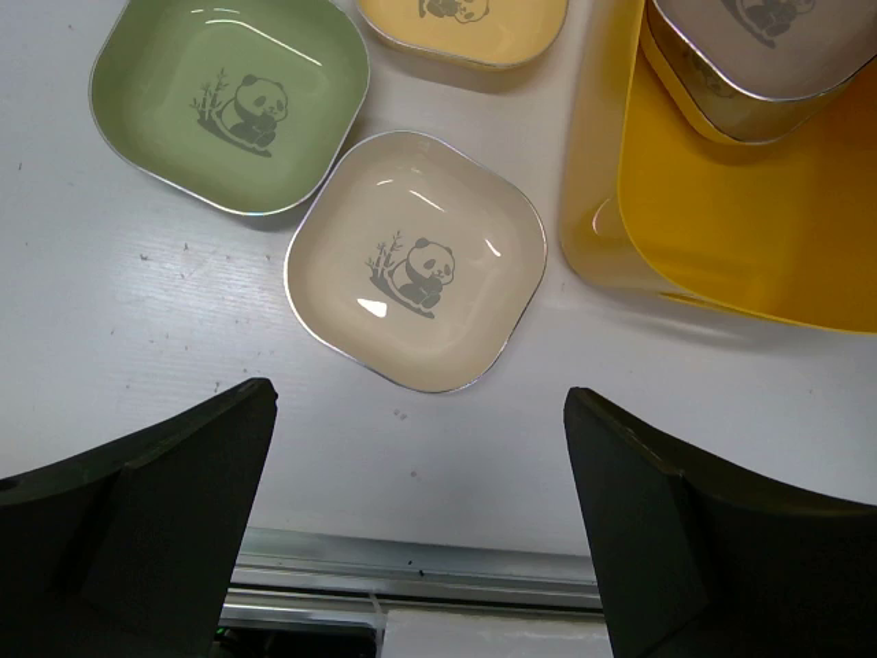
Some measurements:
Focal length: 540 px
1. Would the gripper's fingertips need to travel more than 0.39 m in a straight line to reach the cream plate at pixel <415, 261>? Write 1 for yes and 0 for no.
0
2. Within the camera frame, is the cream plate at pixel <415, 261> situated up or down from the green plate at pixel <230, 103>?
down
3. Quick one: in the image, is the cream plate at pixel <415, 261> right of the green plate at pixel <230, 103> or left of it?
right
4. Please indicate whether the robot's gripper is to the left or right of the yellow plate at pixel <466, 21> in the image.
left
